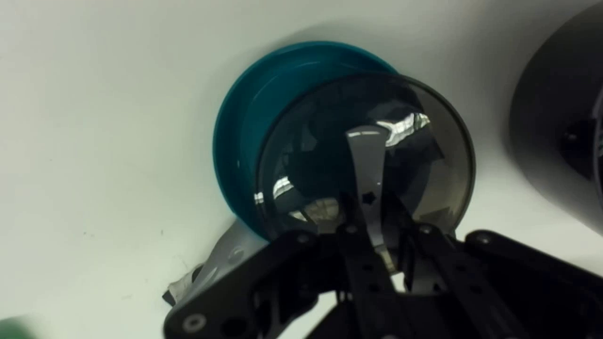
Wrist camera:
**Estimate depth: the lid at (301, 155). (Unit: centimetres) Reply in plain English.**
In camera coordinates, the lid at (301, 155) has a depth of 17.1 cm.

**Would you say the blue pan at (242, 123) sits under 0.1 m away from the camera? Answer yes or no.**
no

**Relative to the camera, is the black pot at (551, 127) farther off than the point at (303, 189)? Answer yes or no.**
no

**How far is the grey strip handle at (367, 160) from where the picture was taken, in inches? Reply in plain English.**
From the viewpoint of this photo, the grey strip handle at (367, 160) is 6.5 in away.

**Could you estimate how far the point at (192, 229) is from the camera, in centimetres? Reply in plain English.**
From the viewpoint of this photo, the point at (192, 229) is 22.9 cm away.

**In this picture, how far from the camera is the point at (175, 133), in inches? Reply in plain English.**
The camera sees the point at (175, 133) at a depth of 8.5 in.

